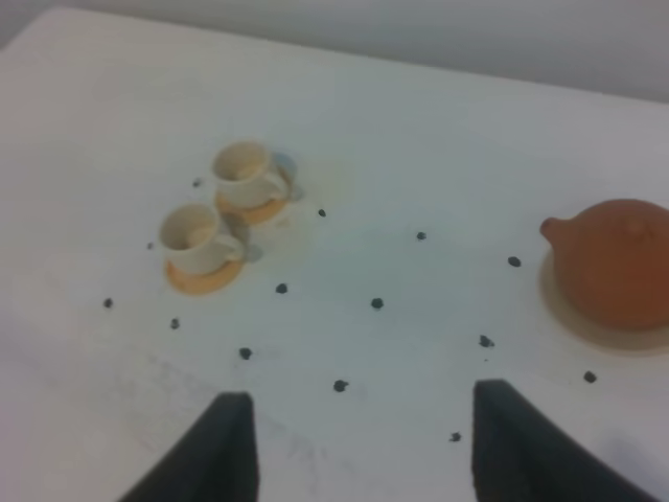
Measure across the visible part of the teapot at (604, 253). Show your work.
Actual size: about 8.1 cm
Edge pixels: (604, 202), (604, 325)
Size in the image = 325 - 202 = 123 px
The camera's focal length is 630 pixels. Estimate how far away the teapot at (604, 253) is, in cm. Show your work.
Depth = focal length * actual size / size in the image = 630 * 8.1 / 123 = 41.5 cm
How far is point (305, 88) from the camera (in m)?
0.66
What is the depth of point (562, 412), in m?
0.42
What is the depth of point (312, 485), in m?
0.43
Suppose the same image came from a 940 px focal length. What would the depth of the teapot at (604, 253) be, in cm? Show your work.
Depth = focal length * actual size / size in the image = 940 * 8.1 / 123 = 61.9 cm
